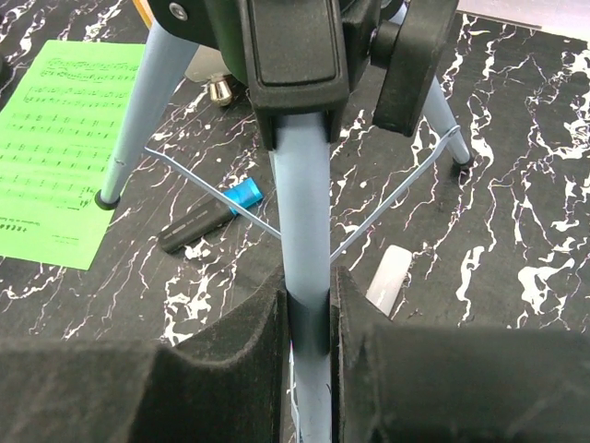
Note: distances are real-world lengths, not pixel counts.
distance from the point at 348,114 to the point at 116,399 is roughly 16 in
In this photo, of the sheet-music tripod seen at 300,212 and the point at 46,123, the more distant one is the point at 46,123.
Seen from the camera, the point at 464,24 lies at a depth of 18 in.
